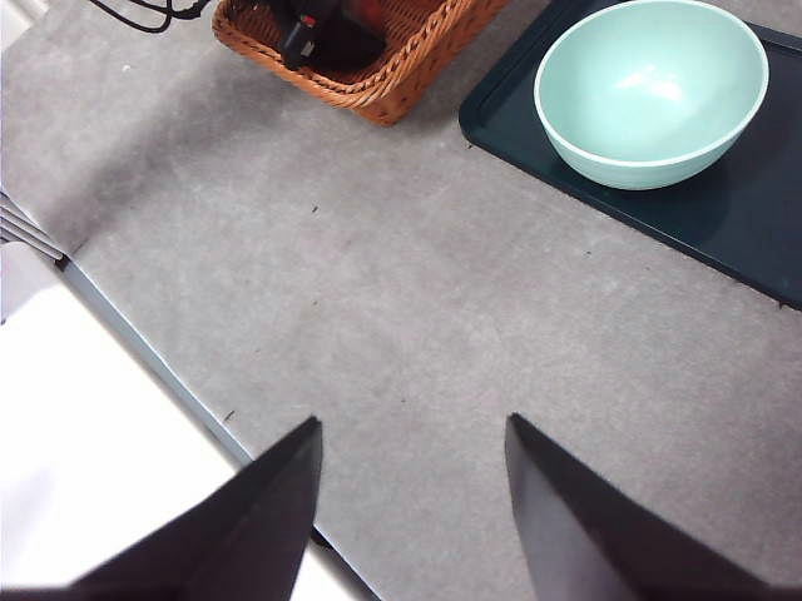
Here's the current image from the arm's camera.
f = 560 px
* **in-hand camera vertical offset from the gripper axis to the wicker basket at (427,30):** up: 102 mm
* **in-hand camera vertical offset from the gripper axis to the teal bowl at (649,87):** up: 67 mm
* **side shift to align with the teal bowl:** right: 154 mm
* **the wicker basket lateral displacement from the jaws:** right: 11 mm
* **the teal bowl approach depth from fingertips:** 287 mm
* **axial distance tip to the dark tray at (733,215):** 216 mm
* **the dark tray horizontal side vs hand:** right
